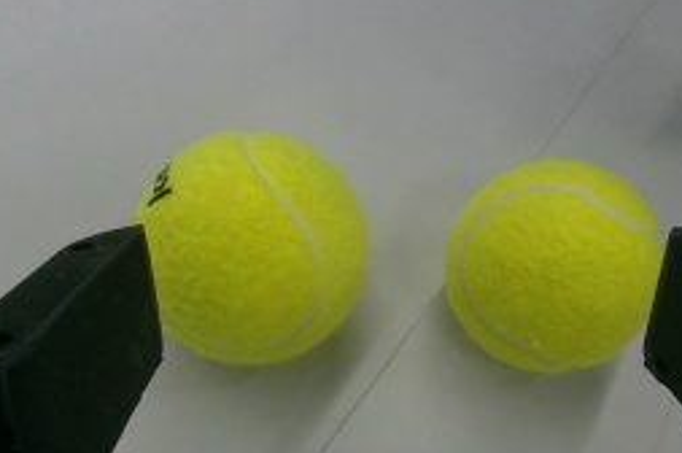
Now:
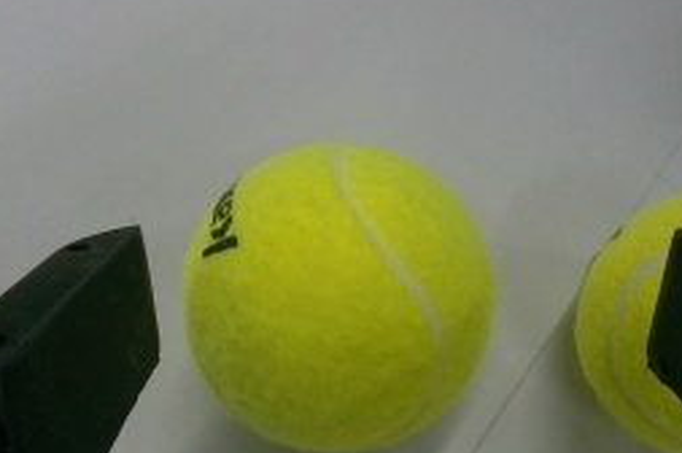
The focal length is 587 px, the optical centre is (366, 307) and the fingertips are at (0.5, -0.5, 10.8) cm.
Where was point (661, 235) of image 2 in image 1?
[493, 196]
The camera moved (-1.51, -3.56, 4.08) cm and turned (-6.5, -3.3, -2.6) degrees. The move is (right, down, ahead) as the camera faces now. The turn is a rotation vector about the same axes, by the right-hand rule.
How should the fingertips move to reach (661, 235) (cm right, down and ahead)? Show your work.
Match in image 1: (493, 196)
Lens distortion: small
With the camera's turn undone = (493, 196) rotated by (6.5, 3.3, 2.6) degrees = (540, 130)
Disparity in x = 540 - 661 = -121 px
Pixels from centre = 540 - 366 = 174 px
Depth = (focal length · move right - pixels from centre · move ahead) / disparity = (587 · (-1.51) - 174 · 4.08) / (-121) = (-886.37 - 709.92) / (-121) = -1596.29 / (-121) = 13.2 cm
Right of the camera = (x - centre x) · depth / focal length = (661 - 366) · 13.2 / 587 = 6.6 cm
Down from the camera = (y - centre y) · depth / focal length = (235 - 307) · 13.2 / 587 = -1.6 cm
From the fingertips = (right, down, depth) - fingertips = (6.6, -1.6, 13.2) - (0.5, -0.5, 10.8) = (6.1, -1.1, 2.4) cm
Between the fingers? no
